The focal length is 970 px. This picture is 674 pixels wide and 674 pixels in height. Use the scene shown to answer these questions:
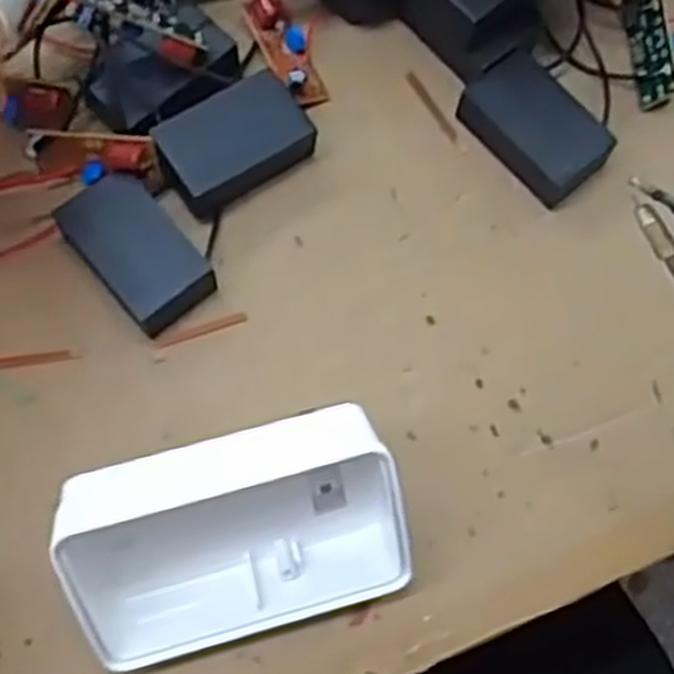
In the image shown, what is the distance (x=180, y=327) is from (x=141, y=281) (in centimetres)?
2.1

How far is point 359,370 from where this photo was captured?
1.040 feet

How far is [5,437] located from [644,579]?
3.011 ft

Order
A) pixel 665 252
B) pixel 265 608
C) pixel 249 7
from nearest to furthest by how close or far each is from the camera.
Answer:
pixel 665 252 < pixel 265 608 < pixel 249 7

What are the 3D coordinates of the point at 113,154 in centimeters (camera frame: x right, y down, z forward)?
(-7.2, -5.9, 31.5)

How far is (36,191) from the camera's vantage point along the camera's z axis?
333mm

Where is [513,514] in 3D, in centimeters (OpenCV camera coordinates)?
(5.5, 5.5, 30.3)

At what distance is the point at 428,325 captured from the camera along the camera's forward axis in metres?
0.321

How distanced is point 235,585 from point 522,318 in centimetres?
12.7

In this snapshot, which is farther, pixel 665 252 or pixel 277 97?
pixel 277 97

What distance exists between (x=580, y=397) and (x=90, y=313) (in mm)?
162

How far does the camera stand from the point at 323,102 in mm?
343

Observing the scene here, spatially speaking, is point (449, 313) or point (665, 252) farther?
point (449, 313)

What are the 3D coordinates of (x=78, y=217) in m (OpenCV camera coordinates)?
(-0.083, -0.038, 0.315)

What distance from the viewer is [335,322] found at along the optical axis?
0.321m

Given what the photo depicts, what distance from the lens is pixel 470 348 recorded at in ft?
1.047

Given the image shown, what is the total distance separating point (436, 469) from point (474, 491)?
1.4 centimetres

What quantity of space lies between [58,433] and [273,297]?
3.17 inches

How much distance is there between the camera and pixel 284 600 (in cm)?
28.1

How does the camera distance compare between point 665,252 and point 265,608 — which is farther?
point 265,608

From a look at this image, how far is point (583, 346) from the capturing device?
1.053 ft

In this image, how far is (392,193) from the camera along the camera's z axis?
0.333 m

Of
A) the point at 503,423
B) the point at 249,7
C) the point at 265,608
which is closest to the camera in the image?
the point at 265,608
